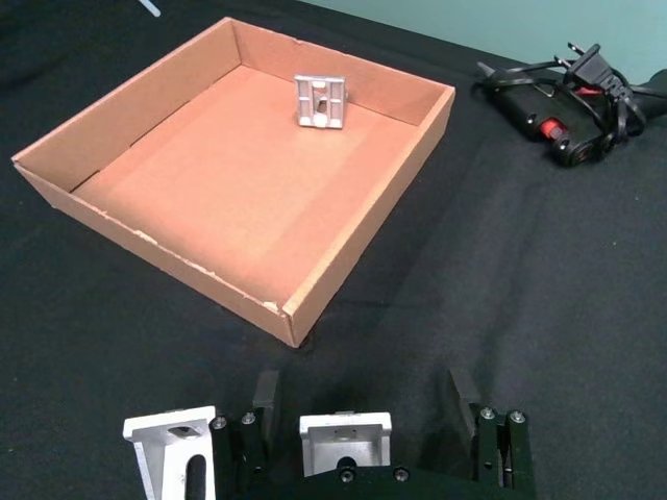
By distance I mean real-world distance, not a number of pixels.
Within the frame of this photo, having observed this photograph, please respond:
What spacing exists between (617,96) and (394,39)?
0.666 ft

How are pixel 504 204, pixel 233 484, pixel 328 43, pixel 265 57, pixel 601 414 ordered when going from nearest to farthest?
pixel 233 484, pixel 601 414, pixel 504 204, pixel 265 57, pixel 328 43

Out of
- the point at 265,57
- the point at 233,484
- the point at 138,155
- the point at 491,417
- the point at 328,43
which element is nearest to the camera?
the point at 233,484

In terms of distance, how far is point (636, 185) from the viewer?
282 mm

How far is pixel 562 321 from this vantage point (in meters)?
0.23

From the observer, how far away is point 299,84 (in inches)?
11.31

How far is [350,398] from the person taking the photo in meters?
0.20

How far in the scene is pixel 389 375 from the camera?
20.9 cm

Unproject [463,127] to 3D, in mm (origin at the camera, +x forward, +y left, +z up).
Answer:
(319, -102, 96)

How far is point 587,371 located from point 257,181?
0.23m

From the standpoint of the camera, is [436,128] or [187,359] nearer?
[187,359]

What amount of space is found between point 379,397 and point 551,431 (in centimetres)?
8.2

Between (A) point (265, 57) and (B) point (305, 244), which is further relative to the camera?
(A) point (265, 57)

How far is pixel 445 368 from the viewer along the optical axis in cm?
21.1

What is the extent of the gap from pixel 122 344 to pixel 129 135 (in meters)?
0.16

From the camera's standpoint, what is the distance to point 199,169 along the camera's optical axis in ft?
0.95

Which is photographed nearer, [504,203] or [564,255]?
[564,255]

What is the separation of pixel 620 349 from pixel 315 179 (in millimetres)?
205

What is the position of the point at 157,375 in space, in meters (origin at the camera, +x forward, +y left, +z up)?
(0.209, 0.090, -0.064)

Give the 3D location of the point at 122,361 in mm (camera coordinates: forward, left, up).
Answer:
(213, 110, -58)

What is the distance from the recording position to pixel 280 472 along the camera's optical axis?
0.607 ft

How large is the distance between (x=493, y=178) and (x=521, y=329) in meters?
0.11

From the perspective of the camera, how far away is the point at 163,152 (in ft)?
0.98
